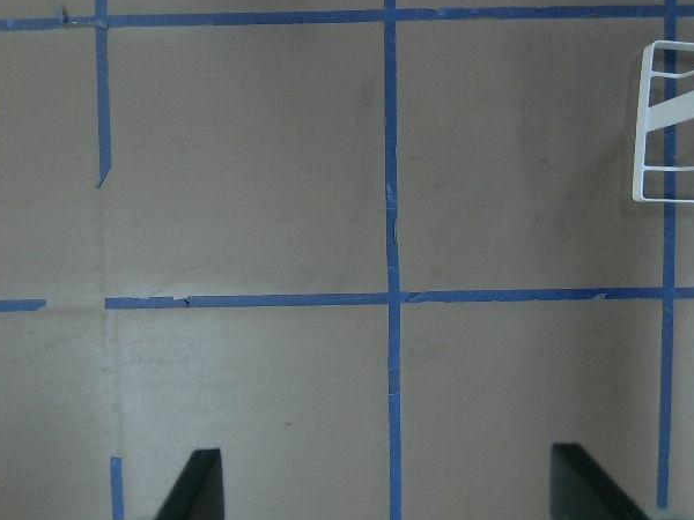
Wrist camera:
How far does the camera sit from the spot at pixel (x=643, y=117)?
About 17.8 inches.
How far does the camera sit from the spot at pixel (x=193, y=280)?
About 18.3 inches.
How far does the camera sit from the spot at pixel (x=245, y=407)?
About 18.6 inches.
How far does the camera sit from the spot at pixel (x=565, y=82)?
About 18.0 inches.
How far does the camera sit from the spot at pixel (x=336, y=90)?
About 18.0 inches.
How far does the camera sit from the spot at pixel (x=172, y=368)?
About 18.5 inches.
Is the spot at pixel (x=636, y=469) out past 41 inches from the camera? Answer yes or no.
no
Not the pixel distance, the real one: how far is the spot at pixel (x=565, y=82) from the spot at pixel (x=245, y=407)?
I'd say 15.5 inches.
